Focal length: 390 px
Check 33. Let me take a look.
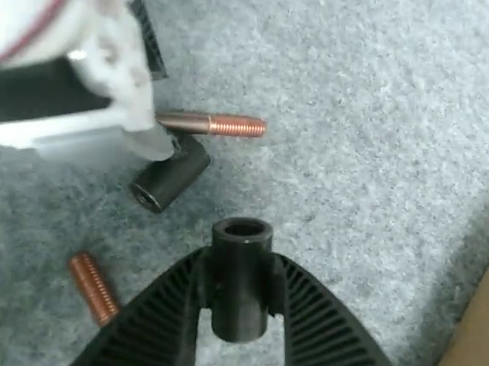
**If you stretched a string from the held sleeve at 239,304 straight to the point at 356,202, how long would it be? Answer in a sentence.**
The point at 356,202 lies at a distance from the held sleeve at 239,304 of about 11.0 cm.

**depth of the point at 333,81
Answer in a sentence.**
The z-distance from the camera to the point at 333,81 is 22.6 cm.

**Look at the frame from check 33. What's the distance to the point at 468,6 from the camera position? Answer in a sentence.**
The distance between the lens and the point at 468,6 is 29.3 cm.

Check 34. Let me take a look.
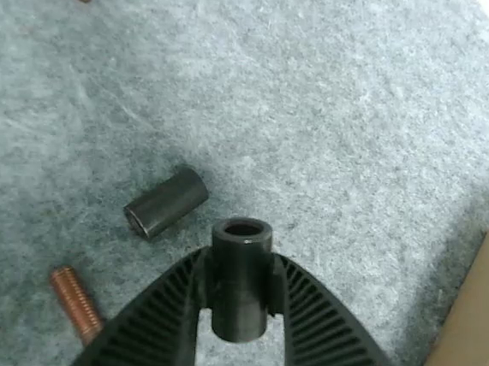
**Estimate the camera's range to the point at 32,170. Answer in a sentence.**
From the lens, the point at 32,170 is about 16.5 cm away.

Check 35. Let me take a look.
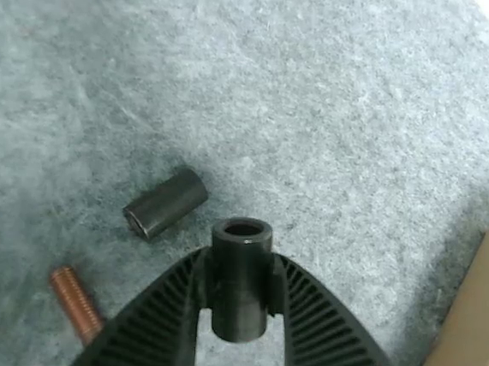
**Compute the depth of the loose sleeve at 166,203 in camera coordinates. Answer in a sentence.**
The loose sleeve at 166,203 lies at roughly 16.6 cm from the camera.

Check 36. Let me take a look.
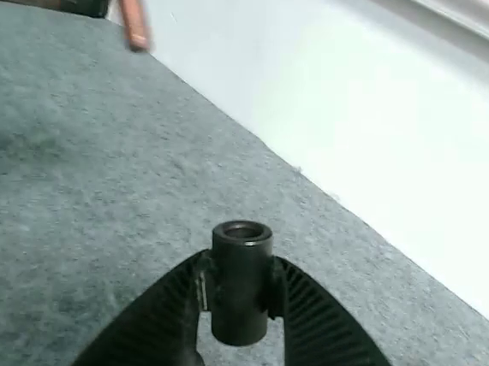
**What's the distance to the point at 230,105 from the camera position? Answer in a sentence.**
The z-distance from the camera to the point at 230,105 is 56.5 cm.

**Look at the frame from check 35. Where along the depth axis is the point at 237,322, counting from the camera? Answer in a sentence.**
In camera coordinates, the point at 237,322 has a depth of 12.0 cm.

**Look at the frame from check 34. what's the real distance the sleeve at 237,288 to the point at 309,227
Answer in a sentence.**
From the sleeve at 237,288 to the point at 309,227 it is 8.8 cm.

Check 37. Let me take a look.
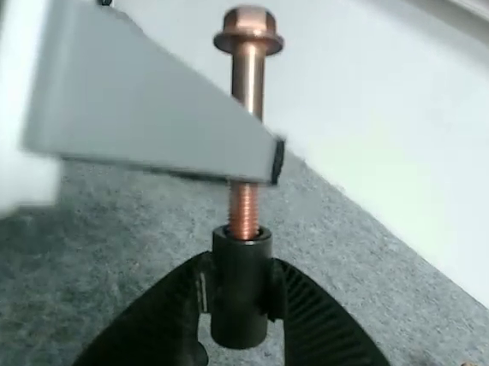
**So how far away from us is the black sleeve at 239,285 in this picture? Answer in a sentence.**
Looking through the camera, the black sleeve at 239,285 is about 11.6 cm away.

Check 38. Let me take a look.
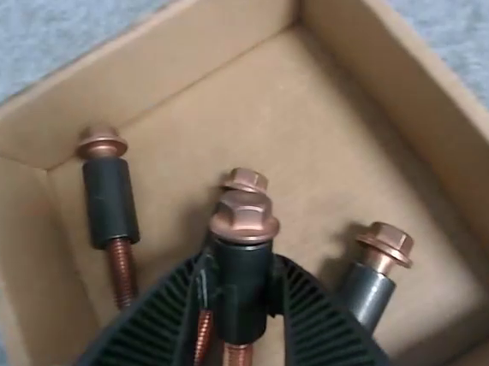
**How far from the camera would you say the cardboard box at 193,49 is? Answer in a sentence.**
Relative to the camera, the cardboard box at 193,49 sits at a depth of 16.3 cm.

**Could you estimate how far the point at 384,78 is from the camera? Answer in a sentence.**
Judging by eye, the point at 384,78 is 14.8 cm from the camera.

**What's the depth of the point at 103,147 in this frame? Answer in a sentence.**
Along the camera's viewing axis, the point at 103,147 is 16.2 cm out.

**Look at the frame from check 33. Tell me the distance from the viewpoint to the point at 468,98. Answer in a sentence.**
From where the picture was taken, the point at 468,98 is about 25.9 cm away.

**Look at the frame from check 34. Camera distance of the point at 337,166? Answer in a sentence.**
The distance from the camera to the point at 337,166 comes out to 21.6 cm.

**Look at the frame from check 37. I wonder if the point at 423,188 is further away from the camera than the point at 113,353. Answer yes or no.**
yes

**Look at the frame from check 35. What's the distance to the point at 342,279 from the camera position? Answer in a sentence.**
Judging by eye, the point at 342,279 is 19.2 cm from the camera.

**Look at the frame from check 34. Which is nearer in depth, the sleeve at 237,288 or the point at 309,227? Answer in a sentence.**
Of the sleeve at 237,288 and the point at 309,227, the one in front from the camera's view is the sleeve at 237,288.

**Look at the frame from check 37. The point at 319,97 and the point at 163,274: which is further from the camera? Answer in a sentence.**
Comparing the point at 319,97 with the point at 163,274, the object at greater depth is the point at 319,97.

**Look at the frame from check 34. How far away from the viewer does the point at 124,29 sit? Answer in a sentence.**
Seen from the camera, the point at 124,29 lies at a depth of 20.4 cm.

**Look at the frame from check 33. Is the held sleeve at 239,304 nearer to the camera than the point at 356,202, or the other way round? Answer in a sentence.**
The nearer to the camera, of the point at 356,202 and the held sleeve at 239,304, is the held sleeve at 239,304.

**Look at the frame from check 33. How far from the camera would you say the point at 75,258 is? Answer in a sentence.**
Measured from the camera, the point at 75,258 is 15.2 cm away.

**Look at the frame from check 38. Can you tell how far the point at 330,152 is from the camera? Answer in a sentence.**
Seen from the camera, the point at 330,152 lies at a depth of 15.9 cm.

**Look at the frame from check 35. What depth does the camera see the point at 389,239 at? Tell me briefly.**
The point at 389,239 is at a depth of 21.1 cm.

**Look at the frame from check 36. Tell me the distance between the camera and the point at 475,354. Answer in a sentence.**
The distance from the camera to the point at 475,354 is 35.1 cm.

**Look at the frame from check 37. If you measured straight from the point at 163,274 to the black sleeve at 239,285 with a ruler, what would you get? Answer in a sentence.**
A string stretched from the point at 163,274 to the black sleeve at 239,285 would measure 16.7 cm.

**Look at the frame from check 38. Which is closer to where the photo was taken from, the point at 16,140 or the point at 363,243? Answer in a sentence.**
Between the point at 363,243 and the point at 16,140, the nearer to the camera turns out to be the point at 363,243.

